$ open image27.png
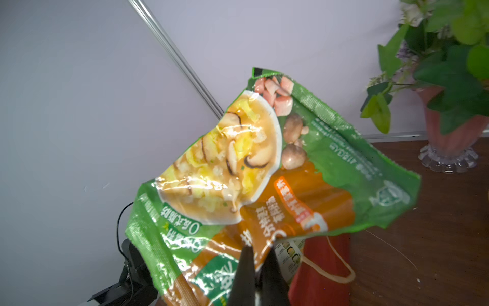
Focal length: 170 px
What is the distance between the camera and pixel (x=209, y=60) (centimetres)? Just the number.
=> 63.6
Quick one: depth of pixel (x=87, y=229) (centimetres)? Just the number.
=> 53.7
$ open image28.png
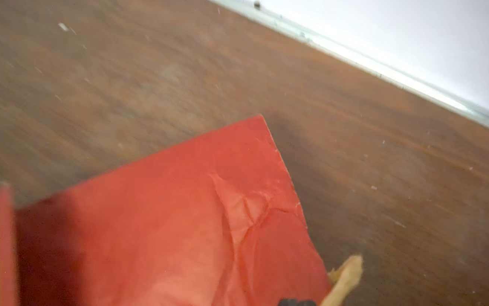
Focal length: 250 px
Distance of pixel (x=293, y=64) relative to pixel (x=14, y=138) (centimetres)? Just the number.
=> 28.4
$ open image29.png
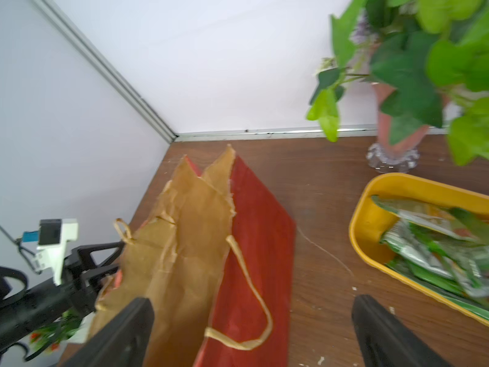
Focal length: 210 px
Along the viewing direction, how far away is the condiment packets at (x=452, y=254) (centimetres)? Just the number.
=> 28.2
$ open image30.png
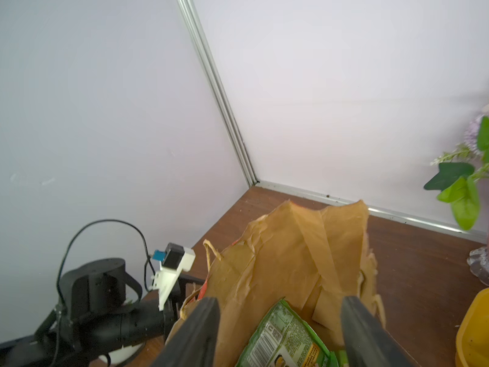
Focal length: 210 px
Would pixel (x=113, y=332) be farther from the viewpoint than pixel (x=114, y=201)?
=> No.
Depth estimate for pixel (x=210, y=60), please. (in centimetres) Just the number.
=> 67.5
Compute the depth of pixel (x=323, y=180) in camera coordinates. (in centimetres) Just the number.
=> 62.7
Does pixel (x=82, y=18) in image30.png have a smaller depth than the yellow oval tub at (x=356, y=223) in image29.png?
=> No.
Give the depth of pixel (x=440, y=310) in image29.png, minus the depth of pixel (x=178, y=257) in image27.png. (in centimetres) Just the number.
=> 20.0
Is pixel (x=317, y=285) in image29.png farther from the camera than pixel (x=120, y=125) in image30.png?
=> No.
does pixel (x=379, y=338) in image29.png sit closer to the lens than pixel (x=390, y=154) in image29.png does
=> Yes.
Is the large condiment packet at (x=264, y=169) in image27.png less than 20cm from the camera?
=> Yes.
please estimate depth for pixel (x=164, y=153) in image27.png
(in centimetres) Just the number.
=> 69.3
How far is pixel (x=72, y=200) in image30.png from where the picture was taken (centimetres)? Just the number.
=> 55.0
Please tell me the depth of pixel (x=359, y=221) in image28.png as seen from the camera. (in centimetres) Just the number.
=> 21.0
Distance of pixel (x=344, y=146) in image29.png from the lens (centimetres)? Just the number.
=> 51.6
